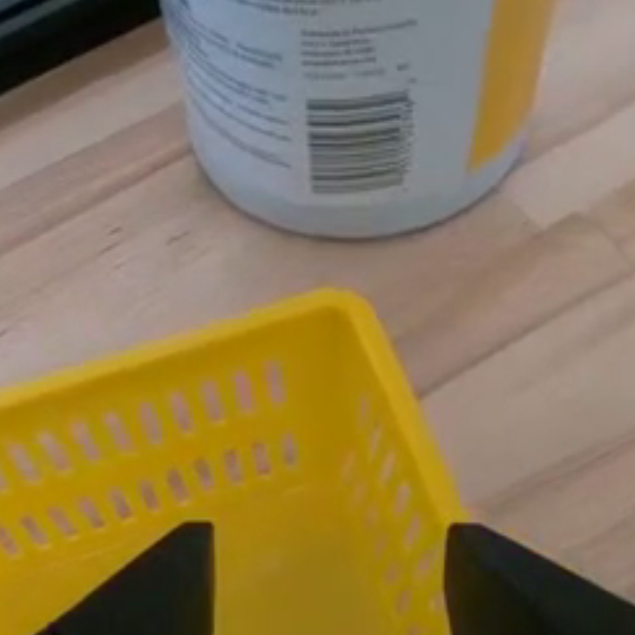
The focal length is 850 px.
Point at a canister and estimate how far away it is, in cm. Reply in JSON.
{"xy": [356, 74], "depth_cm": 19.1}
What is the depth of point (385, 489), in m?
0.174
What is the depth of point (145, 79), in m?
0.288
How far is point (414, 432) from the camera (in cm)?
15.4
